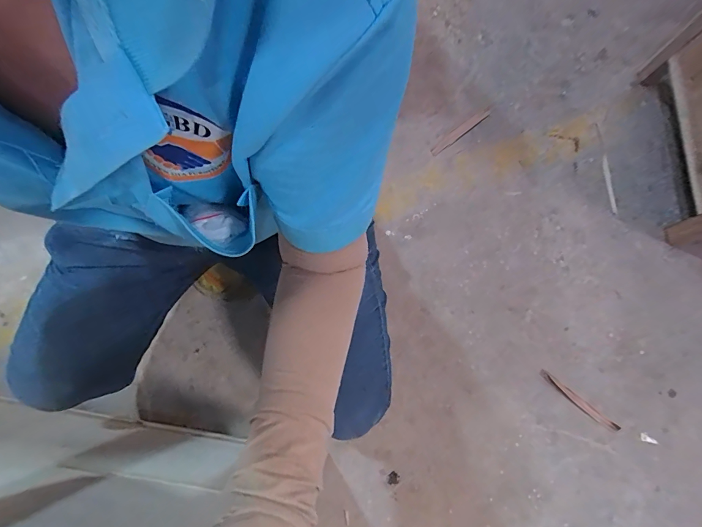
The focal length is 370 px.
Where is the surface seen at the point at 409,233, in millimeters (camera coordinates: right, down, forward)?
(131, -67, 818)

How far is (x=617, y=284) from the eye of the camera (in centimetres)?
83.9

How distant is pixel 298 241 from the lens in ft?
0.87

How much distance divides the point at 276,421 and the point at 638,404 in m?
0.88

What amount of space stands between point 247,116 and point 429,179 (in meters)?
0.73

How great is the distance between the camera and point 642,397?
2.562ft

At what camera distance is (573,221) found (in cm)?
84.4

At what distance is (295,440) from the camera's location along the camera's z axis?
0.748 feet

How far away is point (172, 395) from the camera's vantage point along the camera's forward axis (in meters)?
0.76

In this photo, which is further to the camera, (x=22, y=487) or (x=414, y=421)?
(x=414, y=421)

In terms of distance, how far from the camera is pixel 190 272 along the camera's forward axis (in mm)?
521

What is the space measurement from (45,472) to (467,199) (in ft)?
2.81

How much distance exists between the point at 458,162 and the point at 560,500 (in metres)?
0.74

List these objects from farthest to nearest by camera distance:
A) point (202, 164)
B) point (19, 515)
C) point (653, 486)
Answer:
point (653, 486) > point (19, 515) > point (202, 164)

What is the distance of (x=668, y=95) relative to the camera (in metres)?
0.74

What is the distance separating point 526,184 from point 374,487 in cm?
74.1

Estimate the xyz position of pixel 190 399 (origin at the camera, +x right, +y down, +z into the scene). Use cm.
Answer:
(-33.7, 28.5, 76.4)

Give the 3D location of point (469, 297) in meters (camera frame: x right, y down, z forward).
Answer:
(0.266, 0.076, 0.818)

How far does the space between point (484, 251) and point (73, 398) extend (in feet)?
2.60

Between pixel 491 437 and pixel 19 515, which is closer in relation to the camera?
pixel 19 515

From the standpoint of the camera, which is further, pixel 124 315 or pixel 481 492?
pixel 481 492

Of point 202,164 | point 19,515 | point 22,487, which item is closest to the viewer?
point 202,164

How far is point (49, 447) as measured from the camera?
48.4 cm
